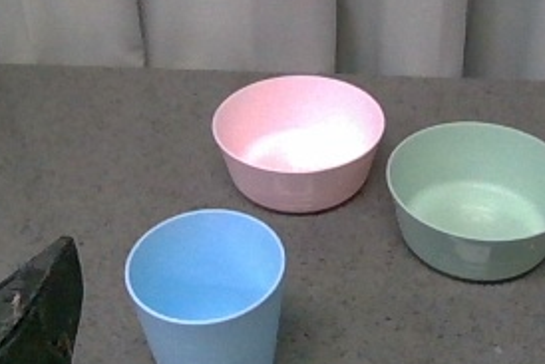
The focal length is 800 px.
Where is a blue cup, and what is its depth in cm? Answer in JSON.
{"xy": [207, 269], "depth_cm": 42.7}
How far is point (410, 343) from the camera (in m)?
0.444
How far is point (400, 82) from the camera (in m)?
0.696
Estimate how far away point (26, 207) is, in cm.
54.7
